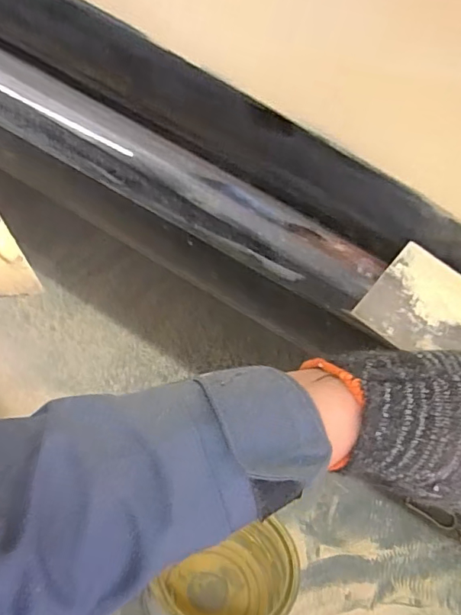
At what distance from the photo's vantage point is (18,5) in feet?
1.27

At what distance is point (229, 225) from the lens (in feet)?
1.32

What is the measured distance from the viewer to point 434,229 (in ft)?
1.00

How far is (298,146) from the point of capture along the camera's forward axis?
0.33 m

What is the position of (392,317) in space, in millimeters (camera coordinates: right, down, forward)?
(85, 9, 278)

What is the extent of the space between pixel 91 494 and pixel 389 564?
59.3 centimetres

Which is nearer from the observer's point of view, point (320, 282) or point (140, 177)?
point (320, 282)

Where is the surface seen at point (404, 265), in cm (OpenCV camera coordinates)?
(9.7, -1.9, 30.4)

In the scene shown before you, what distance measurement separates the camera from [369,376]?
8.49 inches

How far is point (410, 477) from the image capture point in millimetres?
222

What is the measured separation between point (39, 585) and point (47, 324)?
74.3cm

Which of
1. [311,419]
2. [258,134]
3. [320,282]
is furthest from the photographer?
[320,282]

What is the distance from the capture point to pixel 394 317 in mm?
279

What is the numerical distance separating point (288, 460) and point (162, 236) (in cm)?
29.8

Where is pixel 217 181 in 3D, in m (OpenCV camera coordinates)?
(-0.012, -0.088, 0.398)

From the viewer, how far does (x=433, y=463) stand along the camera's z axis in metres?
0.21

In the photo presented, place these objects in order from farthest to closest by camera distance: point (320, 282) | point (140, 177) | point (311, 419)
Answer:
point (140, 177) → point (320, 282) → point (311, 419)

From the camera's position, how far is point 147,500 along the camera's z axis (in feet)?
0.62

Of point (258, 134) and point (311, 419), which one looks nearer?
point (311, 419)

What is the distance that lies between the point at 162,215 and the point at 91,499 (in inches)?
11.40

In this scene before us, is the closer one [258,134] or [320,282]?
[258,134]

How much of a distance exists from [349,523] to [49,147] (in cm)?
58.7

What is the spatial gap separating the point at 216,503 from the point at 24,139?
41.4 centimetres
